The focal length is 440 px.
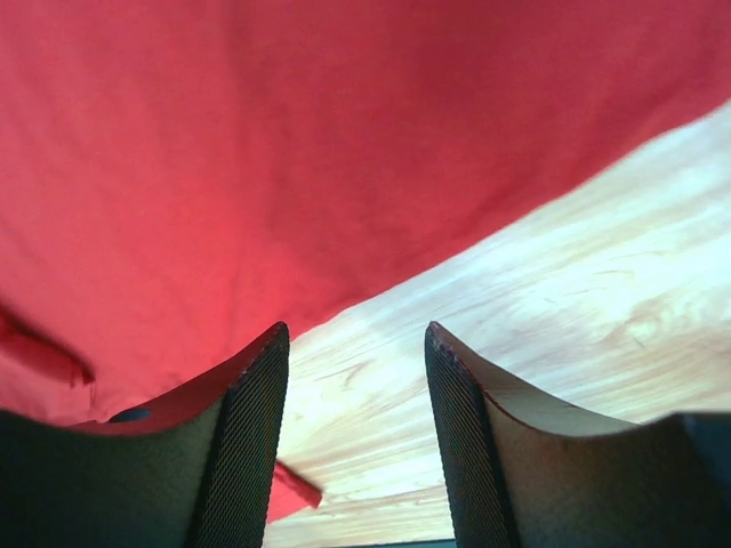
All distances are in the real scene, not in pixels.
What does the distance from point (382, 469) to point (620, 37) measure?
0.283 metres

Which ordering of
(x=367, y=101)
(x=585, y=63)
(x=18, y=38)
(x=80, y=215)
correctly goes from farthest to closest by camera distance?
(x=80, y=215) → (x=18, y=38) → (x=367, y=101) → (x=585, y=63)

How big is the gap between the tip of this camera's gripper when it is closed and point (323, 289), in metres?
0.062

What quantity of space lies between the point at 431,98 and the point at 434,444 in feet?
0.680

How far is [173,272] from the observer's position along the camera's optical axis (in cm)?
23.4

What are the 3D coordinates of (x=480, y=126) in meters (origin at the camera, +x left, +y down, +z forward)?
(-0.038, -0.047, 0.141)

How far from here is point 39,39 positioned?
0.547 ft

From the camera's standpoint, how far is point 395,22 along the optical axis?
5.08 inches

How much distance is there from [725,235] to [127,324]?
0.304 metres

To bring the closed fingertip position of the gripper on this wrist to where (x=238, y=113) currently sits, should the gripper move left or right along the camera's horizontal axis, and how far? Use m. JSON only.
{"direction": "left", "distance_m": 0.044}

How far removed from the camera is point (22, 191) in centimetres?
22.6

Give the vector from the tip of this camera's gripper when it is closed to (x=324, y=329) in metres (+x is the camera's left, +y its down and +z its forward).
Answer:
(0.017, 0.009, 0.080)

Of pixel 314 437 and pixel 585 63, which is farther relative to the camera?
pixel 314 437

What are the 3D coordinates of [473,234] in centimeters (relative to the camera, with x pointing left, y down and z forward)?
(-4.2, -1.4, 16.7)

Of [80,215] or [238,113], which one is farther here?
[80,215]

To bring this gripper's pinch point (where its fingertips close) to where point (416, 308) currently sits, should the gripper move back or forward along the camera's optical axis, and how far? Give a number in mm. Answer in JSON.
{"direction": "forward", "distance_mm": 53}

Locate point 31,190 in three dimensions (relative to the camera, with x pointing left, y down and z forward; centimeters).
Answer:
(16.9, -4.2, 22.4)

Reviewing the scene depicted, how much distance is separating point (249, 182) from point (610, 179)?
0.434 feet

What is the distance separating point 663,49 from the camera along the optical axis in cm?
11.6

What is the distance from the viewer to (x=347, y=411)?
0.896ft

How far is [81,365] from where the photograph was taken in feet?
1.089

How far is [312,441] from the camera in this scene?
12.20 inches

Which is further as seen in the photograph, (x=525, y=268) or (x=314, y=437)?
(x=314, y=437)

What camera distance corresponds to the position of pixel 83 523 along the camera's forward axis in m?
0.044

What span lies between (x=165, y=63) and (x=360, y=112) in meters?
0.075

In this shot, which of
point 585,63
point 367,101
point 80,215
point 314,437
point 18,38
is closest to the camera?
point 585,63
